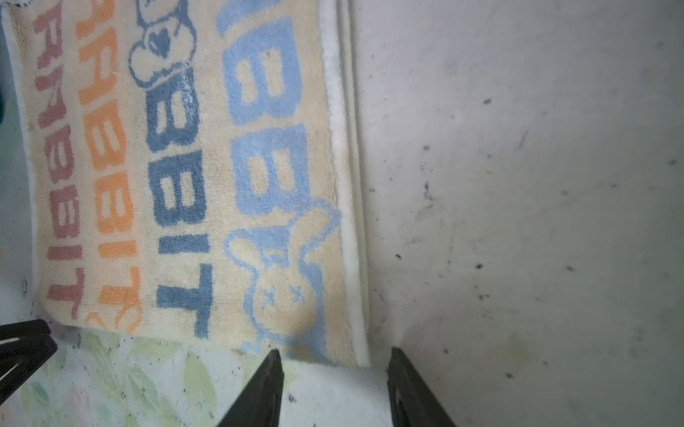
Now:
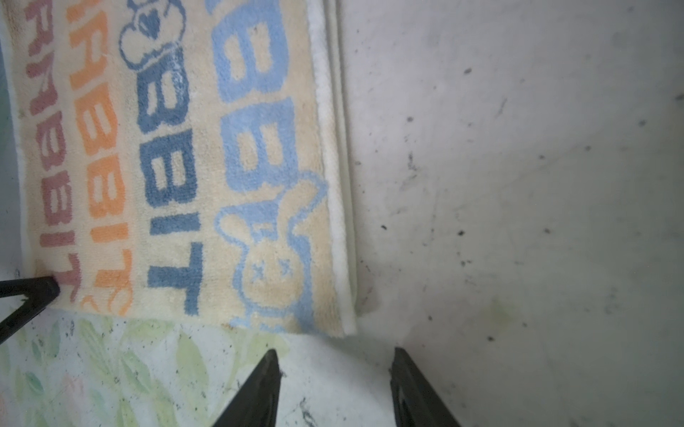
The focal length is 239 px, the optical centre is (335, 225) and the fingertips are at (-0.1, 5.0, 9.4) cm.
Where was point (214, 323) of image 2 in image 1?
[224, 347]
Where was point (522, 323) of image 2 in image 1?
[543, 362]
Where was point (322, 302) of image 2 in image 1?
[335, 332]
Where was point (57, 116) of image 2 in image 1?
[66, 131]
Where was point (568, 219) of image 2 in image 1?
[592, 257]
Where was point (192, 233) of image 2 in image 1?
[202, 254]
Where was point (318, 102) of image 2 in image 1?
[331, 130]
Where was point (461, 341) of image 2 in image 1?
[478, 376]
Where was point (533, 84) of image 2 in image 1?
[556, 117]
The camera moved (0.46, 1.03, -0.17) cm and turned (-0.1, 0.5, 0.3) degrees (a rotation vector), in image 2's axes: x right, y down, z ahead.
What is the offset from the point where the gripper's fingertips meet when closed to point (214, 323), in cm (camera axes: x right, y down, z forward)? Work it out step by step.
In image 1: (224, 347)
Lens distortion: small, but non-square pixels can throw off triangulation
Depth by eye: about 12.7 cm
Right of the camera: about -6.4 cm
Down from the camera: about 4.9 cm
From the fingertips = (right, down, depth) - fingertips = (-6.4, 4.9, 12.7) - (-0.1, 5.0, 9.4) = (-6.3, -0.1, 3.3) cm
Between the fingers? no
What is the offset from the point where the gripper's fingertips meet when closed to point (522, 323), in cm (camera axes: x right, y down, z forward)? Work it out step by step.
In image 1: (543, 362)
Lens distortion: small
Corrected for the turn = (543, 362) rotated by (0.1, -0.5, -0.3) degrees = (540, 359)
Disparity in y = 359 - 323 = 36 px
Pixels from centre = 359 - 225 = 134 px
Depth = (focal length * move down - pixels from centre * move ahead) / disparity = (239 * 1.03 - 134 * (-0.17)) / 36 = (246.17 - (-22.78)) / 36 = 268.95 / 36 = 7.5 cm
Right of the camera: about 5.9 cm
Down from the camera: about 2.9 cm
From the fingertips = (right, down, depth) - fingertips = (5.9, 2.9, 7.5) - (-0.1, 5.0, 9.4) = (6.0, -2.1, -1.9) cm
Between the fingers? no
